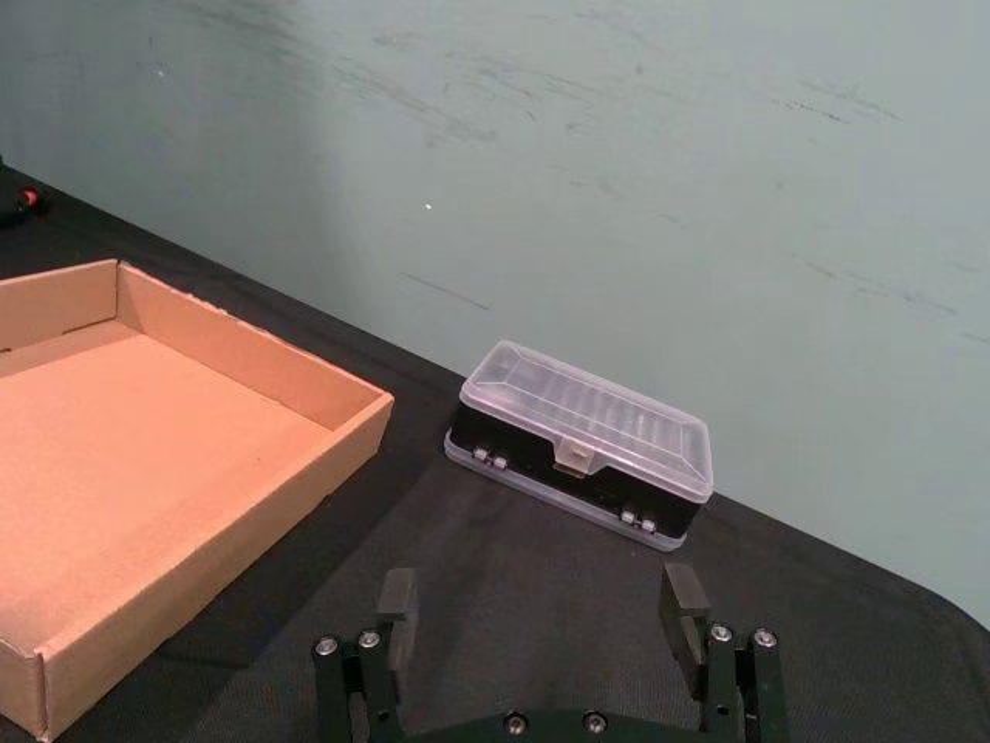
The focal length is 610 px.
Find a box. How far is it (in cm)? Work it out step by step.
Position in the image: (562, 434)
Edge pixels: (462, 392), (708, 497)
Size in the image = √((708 - 462)² + (497 - 392)²) = 267 px
Actual size ≈ 15.3 cm
Depth = focal length × actual size / size in the image = 610 × 15.3 / 267 = 35.0 cm
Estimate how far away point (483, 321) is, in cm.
75.2
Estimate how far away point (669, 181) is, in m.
0.62
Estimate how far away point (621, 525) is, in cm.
36.7
